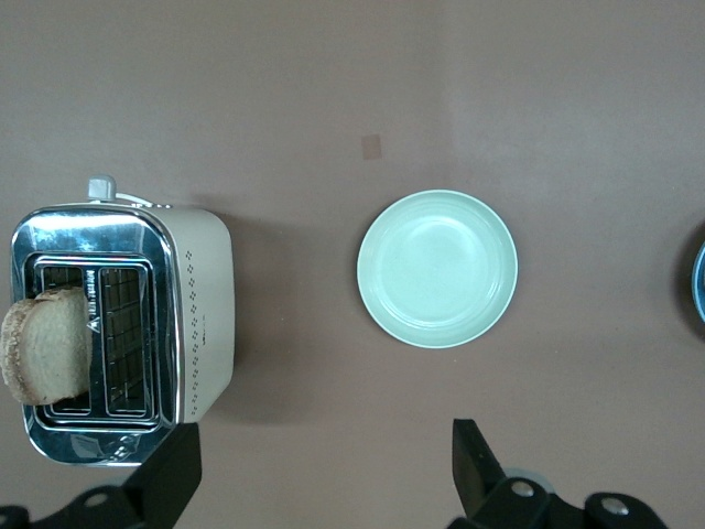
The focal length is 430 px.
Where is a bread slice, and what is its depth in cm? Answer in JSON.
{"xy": [45, 335], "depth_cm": 36.2}
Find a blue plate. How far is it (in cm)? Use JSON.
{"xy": [436, 259], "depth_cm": 54.5}
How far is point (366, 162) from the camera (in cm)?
54.0
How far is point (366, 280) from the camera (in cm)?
53.8
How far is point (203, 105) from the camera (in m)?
0.534
